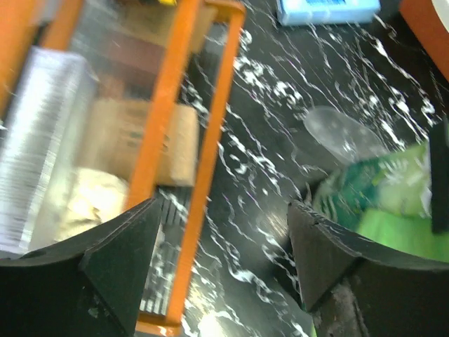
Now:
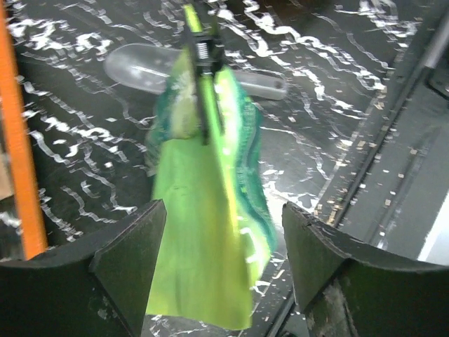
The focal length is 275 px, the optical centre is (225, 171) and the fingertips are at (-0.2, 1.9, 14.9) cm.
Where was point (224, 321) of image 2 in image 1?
out of view
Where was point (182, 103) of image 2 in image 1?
[401, 186]
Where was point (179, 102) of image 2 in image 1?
[395, 184]
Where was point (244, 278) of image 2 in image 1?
out of view
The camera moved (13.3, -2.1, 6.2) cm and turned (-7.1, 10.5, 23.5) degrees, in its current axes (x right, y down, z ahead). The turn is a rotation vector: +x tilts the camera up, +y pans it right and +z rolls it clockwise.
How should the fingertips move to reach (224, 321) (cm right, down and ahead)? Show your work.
Same point in image 1: out of view, so can't triangulate
Depth by eye ≈ 15.3 cm
Right of the camera = (x - centre x) * depth / focal length = (224 - 225) * 15.3 / 275 = -0.1 cm
Down from the camera = (y - centre y) * depth / focal length = (321 - 171) * 15.3 / 275 = 8.3 cm
Offset = (right, down, depth) - fingertips = (-0.1, 8.3, 15.3) - (-0.2, 1.9, 14.9) = (0.1, 6.4, 0.4) cm
Would the fingertips close on that exact spot? no
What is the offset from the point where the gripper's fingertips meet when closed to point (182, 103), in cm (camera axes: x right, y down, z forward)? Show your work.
Same point in image 1: (401, 186)
Lens distortion: small
Corrected for the turn = (401, 186) rotated by (7.1, -10.5, -23.5) degrees = (326, 96)
Parallax in x = 326 - 182 = 144 px
Pixels from centre = 326 - 225 = 101 px
Depth = (focal length * move right - pixels from centre * move ahead) / parallax = (275 * 13.3 - 101 * 6.2) / 144 = (3657.5 - 626.2) / 144 = 3031.3 / 144 = 21.1 cm
Right of the camera = (x - centre x) * depth / focal length = (182 - 225) * 21.1 / 275 = -3.3 cm
Down from the camera = (y - centre y) * depth / focal length = (103 - 171) * 21.1 / 275 = -5.2 cm
Offset = (right, down, depth) - fingertips = (-3.3, -5.2, 21.1) - (-0.2, 1.9, 14.9) = (-3.1, -7.1, 6.2) cm
Would the fingertips close on that exact spot? no
